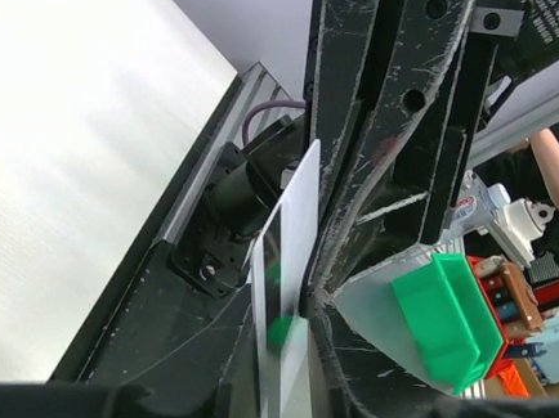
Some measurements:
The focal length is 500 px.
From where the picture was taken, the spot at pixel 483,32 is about 19 cm away.
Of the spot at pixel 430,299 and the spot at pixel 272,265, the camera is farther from the spot at pixel 430,299.
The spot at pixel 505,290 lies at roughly 75 cm from the camera.
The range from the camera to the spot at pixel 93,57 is 48 cm.
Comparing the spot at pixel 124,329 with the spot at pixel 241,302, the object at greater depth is the spot at pixel 124,329.
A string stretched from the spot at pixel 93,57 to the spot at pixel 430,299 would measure 50 cm.
